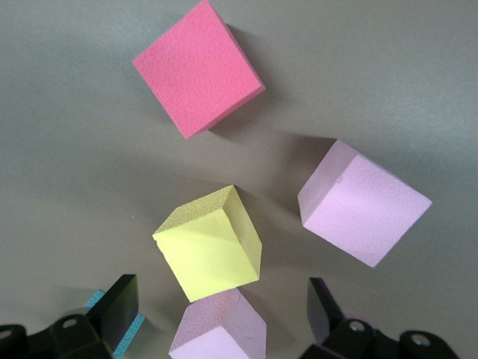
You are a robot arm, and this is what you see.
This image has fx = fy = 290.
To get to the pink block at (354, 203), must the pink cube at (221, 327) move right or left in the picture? right
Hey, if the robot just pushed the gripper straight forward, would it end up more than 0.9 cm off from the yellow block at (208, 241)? yes
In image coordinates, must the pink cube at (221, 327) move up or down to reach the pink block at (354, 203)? up
